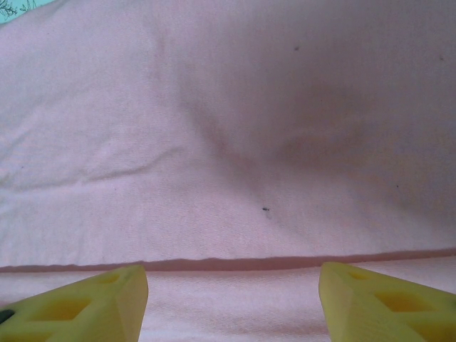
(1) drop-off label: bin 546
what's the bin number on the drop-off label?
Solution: bin 546
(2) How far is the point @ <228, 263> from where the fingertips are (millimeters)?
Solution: 58mm.
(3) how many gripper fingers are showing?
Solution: there are two gripper fingers showing.
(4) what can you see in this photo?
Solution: there's pink fabric with a fold and some small dark specks, two yellow gripper fingers, and a bit of a green patterned surface in the top left corner.
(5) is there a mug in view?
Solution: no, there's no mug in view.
